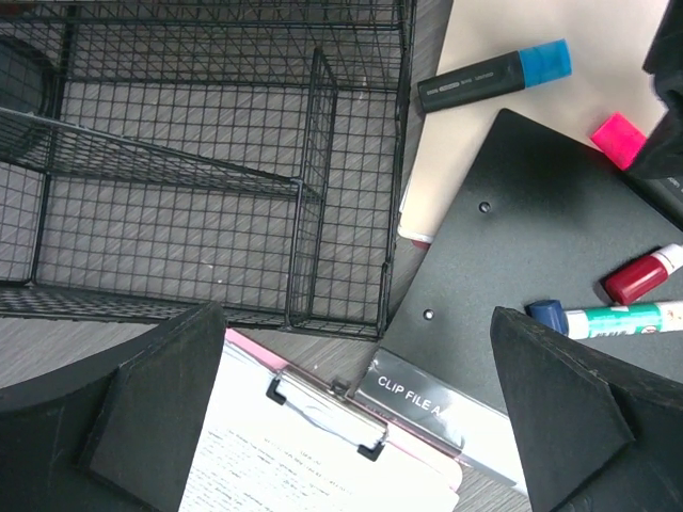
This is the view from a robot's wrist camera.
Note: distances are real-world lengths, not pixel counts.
Euclidean point 460,393–point 352,462 ... 0.10 meters
depth of point 518,364 ... 0.12 meters
larger camera distance point 655,332 or point 582,421 ... Point 655,332
